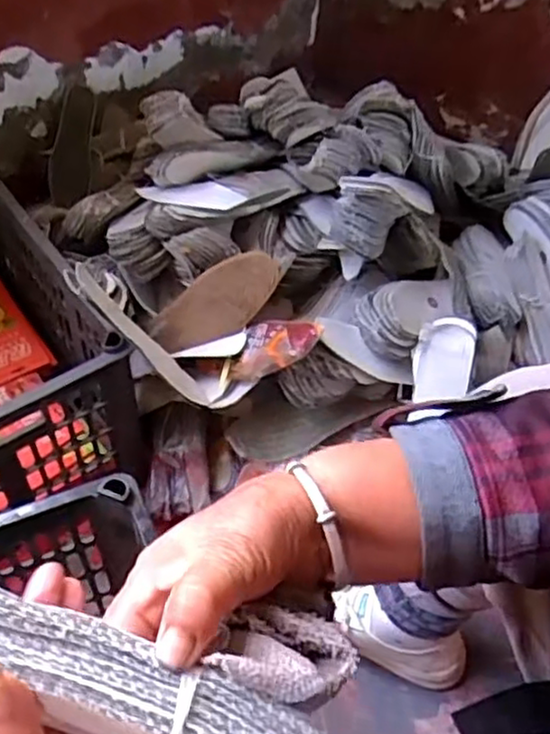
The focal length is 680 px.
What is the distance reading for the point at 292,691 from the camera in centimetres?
25.9

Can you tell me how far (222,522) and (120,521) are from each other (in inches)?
13.37

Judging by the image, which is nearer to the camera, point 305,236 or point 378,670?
point 378,670

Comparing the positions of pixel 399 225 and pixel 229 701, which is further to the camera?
pixel 399 225

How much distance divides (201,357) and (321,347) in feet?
0.508

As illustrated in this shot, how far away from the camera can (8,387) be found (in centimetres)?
93.1

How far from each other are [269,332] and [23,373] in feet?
1.269

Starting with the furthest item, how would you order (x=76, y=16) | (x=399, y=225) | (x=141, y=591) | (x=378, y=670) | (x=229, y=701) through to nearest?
(x=76, y=16), (x=399, y=225), (x=378, y=670), (x=141, y=591), (x=229, y=701)

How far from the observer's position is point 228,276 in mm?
842

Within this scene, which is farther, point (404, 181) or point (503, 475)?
point (404, 181)

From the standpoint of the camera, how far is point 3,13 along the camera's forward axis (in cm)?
99.2

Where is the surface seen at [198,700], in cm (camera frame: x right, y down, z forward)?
(-2.9, 12.4, 25.2)

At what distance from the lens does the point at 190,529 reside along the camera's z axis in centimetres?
30.6

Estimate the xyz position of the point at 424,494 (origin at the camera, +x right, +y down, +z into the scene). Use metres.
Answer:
(0.068, 0.059, 0.325)

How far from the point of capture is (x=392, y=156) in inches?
35.76

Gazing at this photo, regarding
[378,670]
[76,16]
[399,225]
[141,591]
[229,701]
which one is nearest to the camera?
[229,701]

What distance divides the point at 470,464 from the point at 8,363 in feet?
2.560

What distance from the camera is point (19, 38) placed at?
103.5 centimetres

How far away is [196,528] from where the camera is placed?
1.001 feet

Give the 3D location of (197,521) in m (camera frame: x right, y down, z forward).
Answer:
(-0.036, 0.070, 0.307)

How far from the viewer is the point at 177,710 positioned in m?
0.247

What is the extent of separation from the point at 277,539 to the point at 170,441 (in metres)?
0.598

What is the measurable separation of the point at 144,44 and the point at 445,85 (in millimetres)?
603
